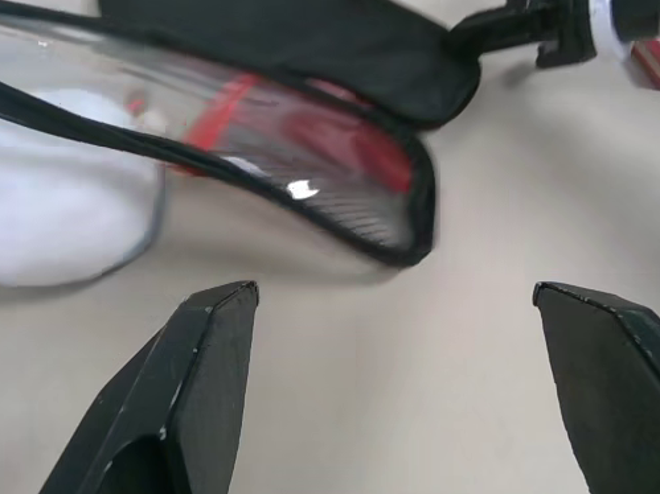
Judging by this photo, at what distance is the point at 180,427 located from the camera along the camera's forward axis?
0.199 ft

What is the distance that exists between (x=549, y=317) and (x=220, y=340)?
0.062 metres

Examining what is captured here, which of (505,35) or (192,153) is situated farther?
(505,35)

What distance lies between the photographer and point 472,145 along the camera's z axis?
0.305m

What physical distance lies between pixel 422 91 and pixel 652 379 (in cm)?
29.1

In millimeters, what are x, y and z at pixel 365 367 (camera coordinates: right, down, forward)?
(14, 48, 204)

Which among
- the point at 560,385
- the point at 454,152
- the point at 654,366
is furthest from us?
the point at 454,152

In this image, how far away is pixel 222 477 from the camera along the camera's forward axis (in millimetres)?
75

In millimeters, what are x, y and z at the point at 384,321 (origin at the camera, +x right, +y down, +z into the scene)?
(23, 32, 219)

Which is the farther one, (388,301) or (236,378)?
(388,301)

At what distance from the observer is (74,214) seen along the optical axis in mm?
199

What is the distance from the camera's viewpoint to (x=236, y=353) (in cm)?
8.4

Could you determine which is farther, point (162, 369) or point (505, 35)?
point (505, 35)

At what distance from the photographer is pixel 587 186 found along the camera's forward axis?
290 mm

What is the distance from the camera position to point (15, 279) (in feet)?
0.660

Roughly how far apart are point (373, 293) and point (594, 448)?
15.4 centimetres

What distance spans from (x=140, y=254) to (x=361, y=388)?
0.111 meters

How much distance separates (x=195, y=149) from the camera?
0.197 meters

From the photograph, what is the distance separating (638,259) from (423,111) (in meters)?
0.146

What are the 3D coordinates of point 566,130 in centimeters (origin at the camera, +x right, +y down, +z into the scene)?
(15.0, -7.4, 32.3)

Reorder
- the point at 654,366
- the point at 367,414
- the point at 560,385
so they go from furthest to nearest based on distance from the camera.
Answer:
the point at 367,414
the point at 560,385
the point at 654,366

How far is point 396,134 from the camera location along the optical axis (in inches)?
11.26

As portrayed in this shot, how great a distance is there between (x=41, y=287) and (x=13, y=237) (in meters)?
0.030
